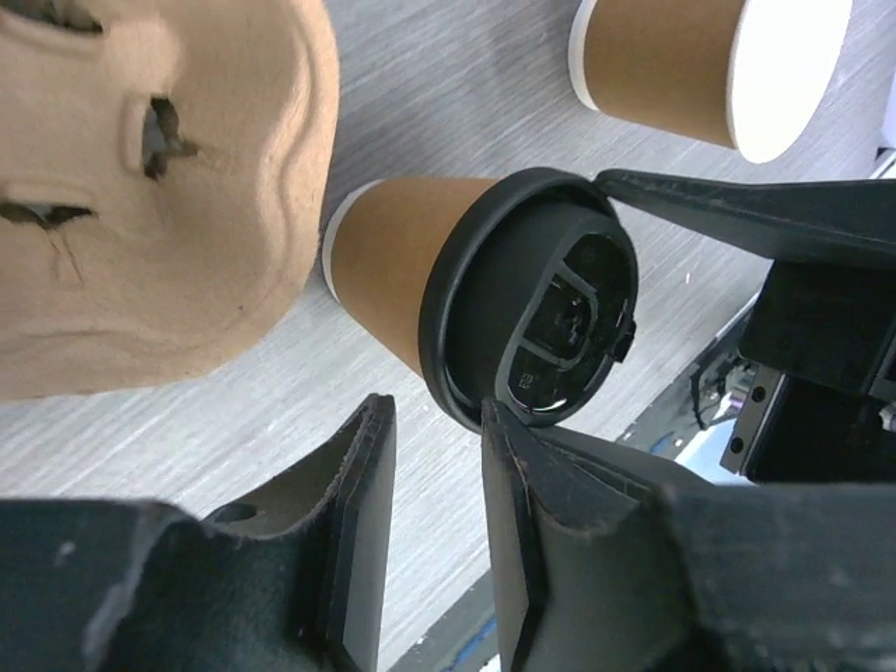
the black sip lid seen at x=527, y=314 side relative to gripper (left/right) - right
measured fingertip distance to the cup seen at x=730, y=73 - 16.4 centimetres
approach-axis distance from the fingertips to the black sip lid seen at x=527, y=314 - 1.5 centimetres
